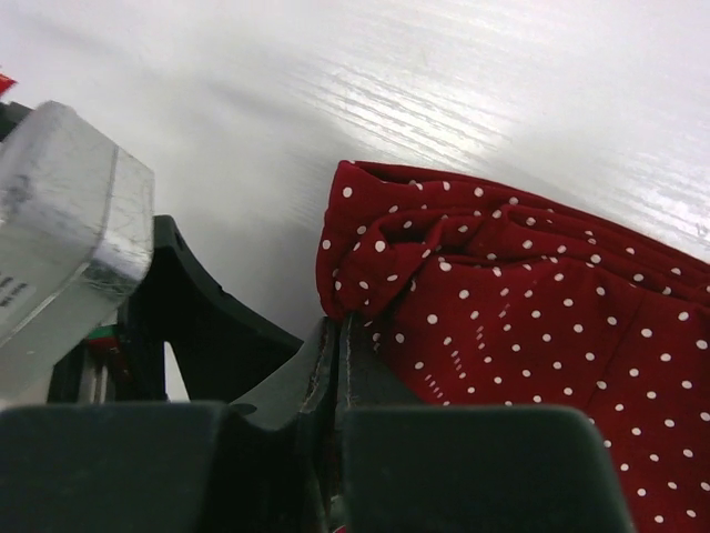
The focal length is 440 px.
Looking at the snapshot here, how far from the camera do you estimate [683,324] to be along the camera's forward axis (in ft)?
0.502

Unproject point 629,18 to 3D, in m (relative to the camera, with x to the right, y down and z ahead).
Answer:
(0.100, -0.092, 0.159)

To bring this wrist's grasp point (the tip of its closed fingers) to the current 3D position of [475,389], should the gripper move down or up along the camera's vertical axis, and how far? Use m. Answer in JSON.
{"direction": "down", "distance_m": 0.026}

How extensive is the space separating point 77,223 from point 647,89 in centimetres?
18.9

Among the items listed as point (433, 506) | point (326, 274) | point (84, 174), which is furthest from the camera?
point (326, 274)

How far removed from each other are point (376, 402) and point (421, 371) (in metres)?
0.087

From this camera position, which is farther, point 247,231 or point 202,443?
point 247,231

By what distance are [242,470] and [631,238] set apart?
16.5 cm

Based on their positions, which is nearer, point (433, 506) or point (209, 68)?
point (433, 506)

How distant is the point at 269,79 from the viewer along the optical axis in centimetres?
20.7

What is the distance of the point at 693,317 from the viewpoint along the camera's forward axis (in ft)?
0.499

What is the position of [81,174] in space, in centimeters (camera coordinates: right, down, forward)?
(-5.1, -1.8, 8.0)

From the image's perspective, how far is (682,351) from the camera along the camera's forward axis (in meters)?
0.154

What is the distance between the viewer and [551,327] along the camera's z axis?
162mm

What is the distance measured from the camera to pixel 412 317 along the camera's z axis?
15.6 centimetres

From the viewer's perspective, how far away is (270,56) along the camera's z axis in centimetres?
20.4

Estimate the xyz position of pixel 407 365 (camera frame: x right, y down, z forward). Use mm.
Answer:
(18, 35, 160)

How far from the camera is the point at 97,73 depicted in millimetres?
236

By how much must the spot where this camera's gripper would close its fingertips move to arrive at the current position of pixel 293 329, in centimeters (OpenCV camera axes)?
(-2.8, 1.2, 8.1)

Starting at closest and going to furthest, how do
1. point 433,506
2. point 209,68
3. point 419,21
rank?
1. point 433,506
2. point 419,21
3. point 209,68

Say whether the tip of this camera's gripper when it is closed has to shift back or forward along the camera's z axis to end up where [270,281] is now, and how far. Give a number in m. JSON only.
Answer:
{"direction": "forward", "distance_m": 0.081}

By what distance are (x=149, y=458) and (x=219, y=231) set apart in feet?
0.698

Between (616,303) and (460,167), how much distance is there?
81 millimetres

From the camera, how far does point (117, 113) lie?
23.7cm

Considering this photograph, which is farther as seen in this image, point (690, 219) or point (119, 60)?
point (119, 60)

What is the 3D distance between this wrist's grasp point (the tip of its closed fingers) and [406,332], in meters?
0.024

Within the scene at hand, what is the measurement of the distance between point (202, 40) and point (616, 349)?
22.8 cm
